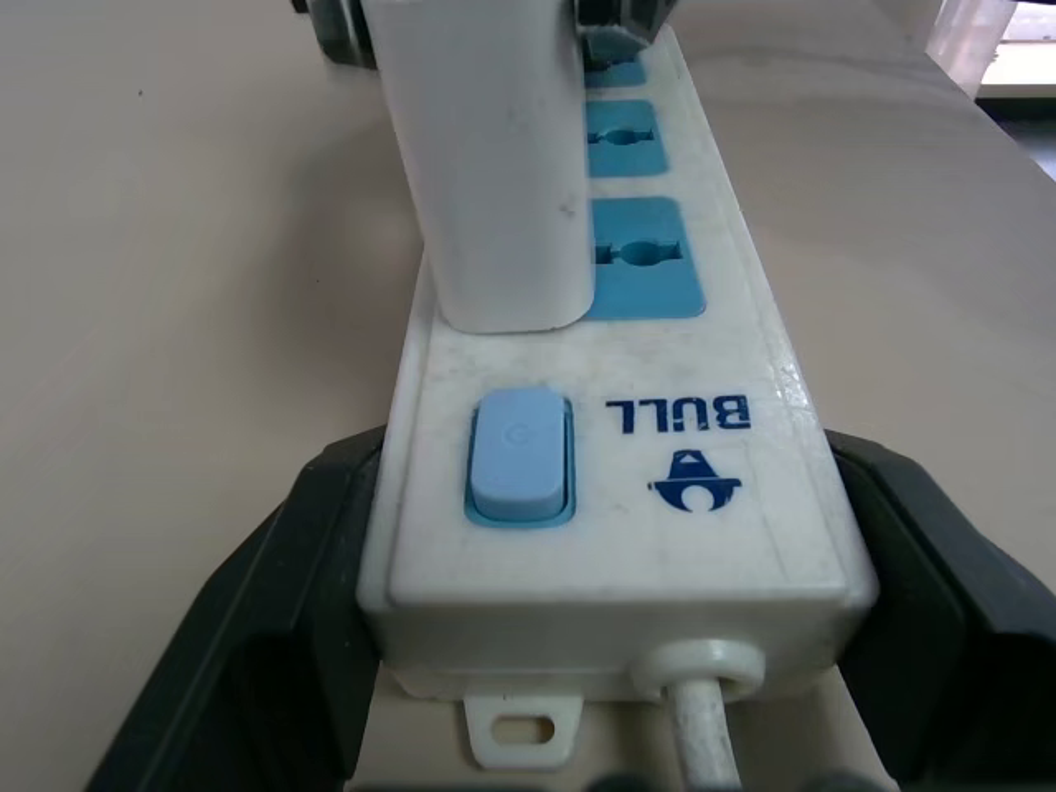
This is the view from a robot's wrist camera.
How must the power strip at (705, 556) translate in the camera frame (left/right, up/down, forward/back) to arrive where the blue switch at (518, 477) is?
1) left by 0.8 inches / up by 0.3 inches / forward by 0.1 inches 2) right by 0.8 inches / up by 0.3 inches / forward by 0.1 inches
Answer: 1) left by 0.8 inches / up by 0.3 inches / forward by 0.1 inches
Quick one: the blue switch wider than 0.89 inches?
1) No 2) Yes
Answer: 1) No
